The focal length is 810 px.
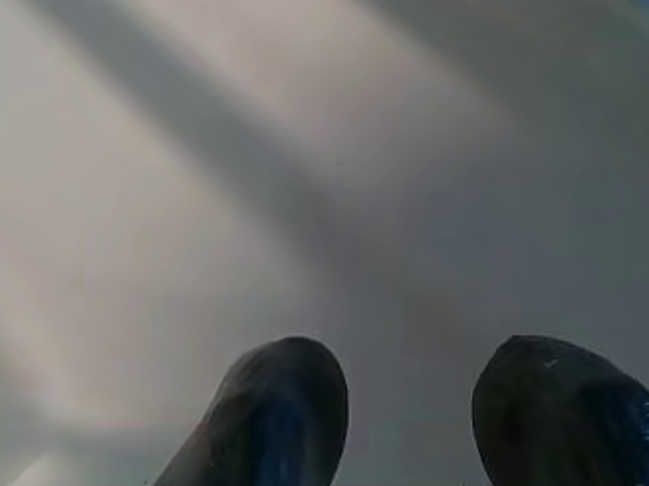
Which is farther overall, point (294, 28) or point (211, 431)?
point (294, 28)

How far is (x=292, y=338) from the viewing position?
96 mm

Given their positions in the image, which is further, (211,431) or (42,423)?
(42,423)

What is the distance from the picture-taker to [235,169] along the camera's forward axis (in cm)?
14.2

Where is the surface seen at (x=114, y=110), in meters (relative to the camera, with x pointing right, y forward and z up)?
(-0.040, 0.156, 0.025)

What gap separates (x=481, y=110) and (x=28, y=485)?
10.0 cm

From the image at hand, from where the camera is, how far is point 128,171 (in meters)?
0.151

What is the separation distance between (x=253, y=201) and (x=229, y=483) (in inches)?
3.07

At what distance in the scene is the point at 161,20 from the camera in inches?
6.20

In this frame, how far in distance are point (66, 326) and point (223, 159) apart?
4.2 cm

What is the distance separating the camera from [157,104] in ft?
0.501

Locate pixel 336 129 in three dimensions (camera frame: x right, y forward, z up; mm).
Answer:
(2, 136, 19)

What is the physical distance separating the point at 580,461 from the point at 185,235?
0.089 m

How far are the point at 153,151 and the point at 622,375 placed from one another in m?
0.099

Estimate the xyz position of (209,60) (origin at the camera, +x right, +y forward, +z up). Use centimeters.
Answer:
(-2.1, 15.1, 3.4)

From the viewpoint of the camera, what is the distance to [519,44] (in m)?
0.126

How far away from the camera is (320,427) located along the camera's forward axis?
0.086 m

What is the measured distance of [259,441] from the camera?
71 mm

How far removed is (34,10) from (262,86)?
0.193 ft

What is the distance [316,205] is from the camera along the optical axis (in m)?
0.135
